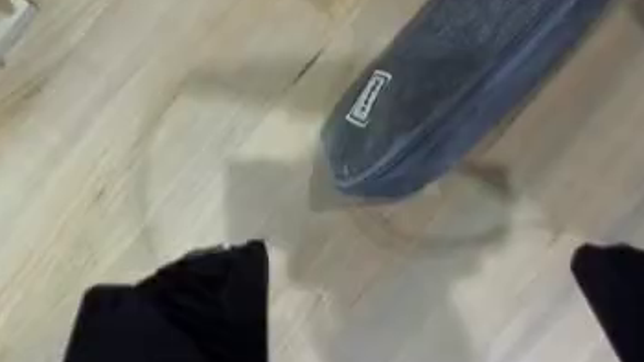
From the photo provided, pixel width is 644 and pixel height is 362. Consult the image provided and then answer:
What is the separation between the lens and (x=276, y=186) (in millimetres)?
477

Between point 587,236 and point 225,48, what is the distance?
28.7cm

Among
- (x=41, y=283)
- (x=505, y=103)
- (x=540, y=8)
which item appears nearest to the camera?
(x=540, y=8)

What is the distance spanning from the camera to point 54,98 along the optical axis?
1.548 feet

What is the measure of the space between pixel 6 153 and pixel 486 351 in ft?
1.225

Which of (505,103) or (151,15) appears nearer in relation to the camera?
(505,103)

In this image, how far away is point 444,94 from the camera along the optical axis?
0.388 meters

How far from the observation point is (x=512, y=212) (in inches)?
19.00

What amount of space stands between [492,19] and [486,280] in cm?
18.4

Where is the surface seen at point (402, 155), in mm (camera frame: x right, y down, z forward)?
(46, -15, 398)

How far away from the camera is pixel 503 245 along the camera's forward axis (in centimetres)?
48.3

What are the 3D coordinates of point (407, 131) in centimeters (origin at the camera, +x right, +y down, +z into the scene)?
(4.8, -2.8, 38.5)

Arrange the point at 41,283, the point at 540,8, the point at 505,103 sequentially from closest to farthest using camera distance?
the point at 540,8, the point at 505,103, the point at 41,283

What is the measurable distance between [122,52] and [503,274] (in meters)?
0.313

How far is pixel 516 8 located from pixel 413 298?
0.205m

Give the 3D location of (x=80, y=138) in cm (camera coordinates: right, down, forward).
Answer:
(-17.4, -3.1, 47.3)

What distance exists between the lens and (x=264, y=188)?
0.477 meters

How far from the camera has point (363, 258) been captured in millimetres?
480

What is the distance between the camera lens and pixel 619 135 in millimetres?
484

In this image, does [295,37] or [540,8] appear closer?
[540,8]

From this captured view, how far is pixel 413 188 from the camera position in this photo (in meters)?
0.457

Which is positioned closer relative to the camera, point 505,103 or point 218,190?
point 505,103

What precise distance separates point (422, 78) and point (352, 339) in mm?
196
